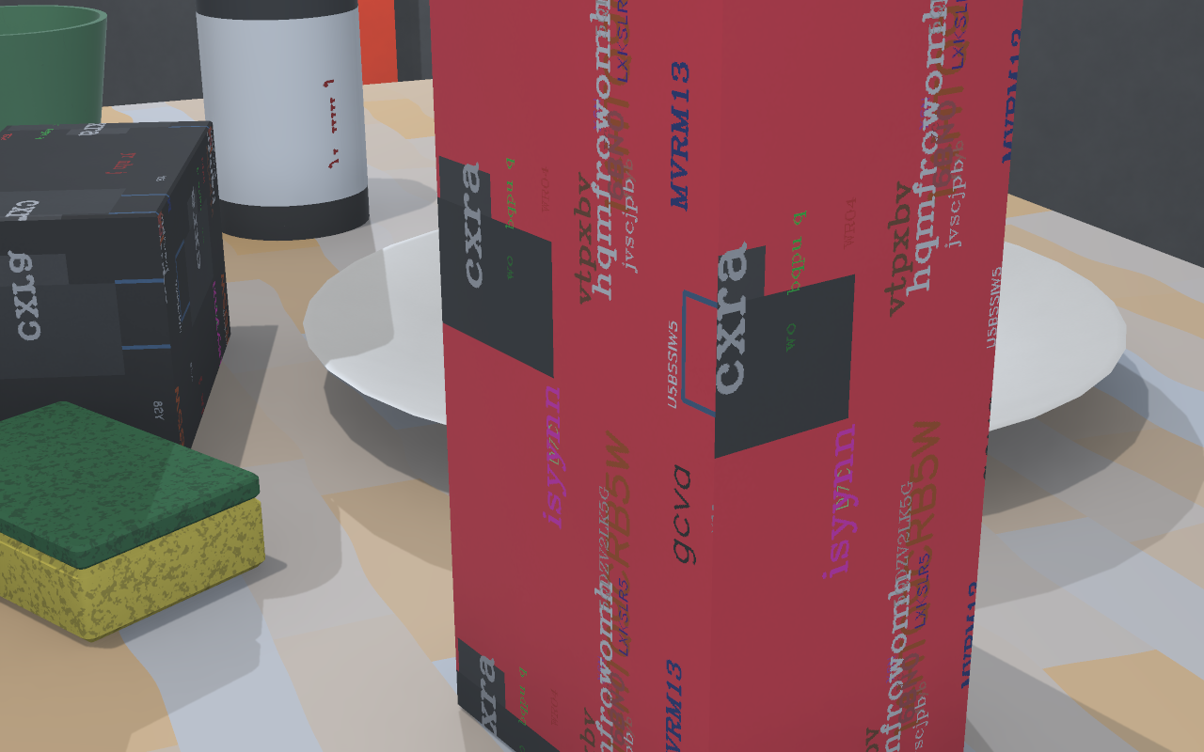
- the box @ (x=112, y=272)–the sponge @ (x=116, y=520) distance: 9.4 cm
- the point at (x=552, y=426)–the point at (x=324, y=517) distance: 16.7 cm
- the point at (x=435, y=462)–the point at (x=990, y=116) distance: 24.9 cm
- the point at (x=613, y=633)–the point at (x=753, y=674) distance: 3.0 cm
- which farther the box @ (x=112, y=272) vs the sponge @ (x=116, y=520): The box
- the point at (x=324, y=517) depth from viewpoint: 47.2 cm
